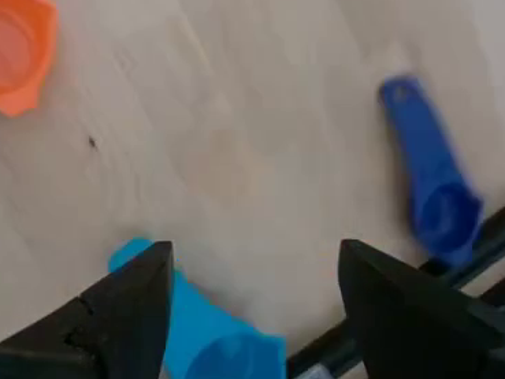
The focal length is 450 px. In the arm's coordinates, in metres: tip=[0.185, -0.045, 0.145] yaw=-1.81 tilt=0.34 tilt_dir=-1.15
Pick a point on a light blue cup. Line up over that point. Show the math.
Light blue cup: at (223, 368)
Where the gripper would land: (155, 172)
Error right in the image ≈ 0.042 m
Error up in the image ≈ -0.129 m
Image right, in the arm's axes = (cos(yaw), sin(yaw)) = (cos(-1.81), sin(-1.81)) = (-0.237, -0.972)
Image up, in the arm's axes = (-sin(yaw), cos(yaw)) = (0.972, -0.237)
Move = error right × image right + error up × image up = 0.042 × (-0.237, -0.972) + (-0.129) × (0.972, -0.237) = (-0.135, -0.010) m
New position = tip + move = (0.185, -0.045) + (-0.135, -0.010) = (0.050, -0.055) m
Distance to move = √((-0.135)² + (-0.010)²) = 0.135 m
Lined up already (within 0.02 m)? 0.135 ≥ 0.02, so no
